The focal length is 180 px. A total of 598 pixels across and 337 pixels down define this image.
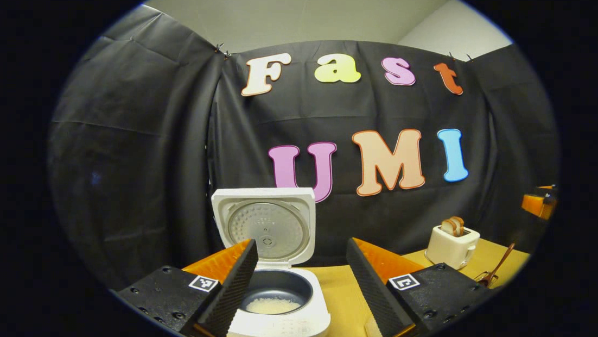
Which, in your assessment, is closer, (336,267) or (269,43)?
(336,267)

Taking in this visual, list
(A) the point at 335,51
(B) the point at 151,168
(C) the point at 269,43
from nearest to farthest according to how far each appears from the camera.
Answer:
1. (B) the point at 151,168
2. (A) the point at 335,51
3. (C) the point at 269,43

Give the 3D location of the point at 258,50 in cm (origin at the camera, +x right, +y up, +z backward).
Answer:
(-27.5, 88.1, -87.6)

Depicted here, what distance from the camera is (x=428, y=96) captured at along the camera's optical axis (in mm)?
637

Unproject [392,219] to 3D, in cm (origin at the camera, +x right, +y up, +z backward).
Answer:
(40.0, -25.1, -64.3)

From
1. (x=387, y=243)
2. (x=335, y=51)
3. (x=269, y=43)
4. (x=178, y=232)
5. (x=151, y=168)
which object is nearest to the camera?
(x=151, y=168)

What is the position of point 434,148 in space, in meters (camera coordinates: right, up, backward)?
(0.626, 0.102, -0.618)

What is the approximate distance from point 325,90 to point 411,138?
1.549 feet

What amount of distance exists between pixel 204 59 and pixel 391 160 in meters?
1.137

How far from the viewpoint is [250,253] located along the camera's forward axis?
0.125 m

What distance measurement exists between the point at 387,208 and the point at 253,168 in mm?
627

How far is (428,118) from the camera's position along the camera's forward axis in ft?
2.072

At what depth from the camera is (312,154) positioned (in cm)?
72.3

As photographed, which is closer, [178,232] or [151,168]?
[151,168]

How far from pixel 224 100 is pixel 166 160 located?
1.582 feet

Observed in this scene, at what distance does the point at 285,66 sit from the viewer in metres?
0.815

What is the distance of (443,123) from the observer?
61.2 cm

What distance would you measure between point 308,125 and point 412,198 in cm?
58.9

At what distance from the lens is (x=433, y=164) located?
61.6 cm

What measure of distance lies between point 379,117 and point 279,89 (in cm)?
51.6

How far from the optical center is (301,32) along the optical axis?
88.6 cm

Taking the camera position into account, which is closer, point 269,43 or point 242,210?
point 242,210

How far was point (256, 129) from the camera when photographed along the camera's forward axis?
2.611 ft
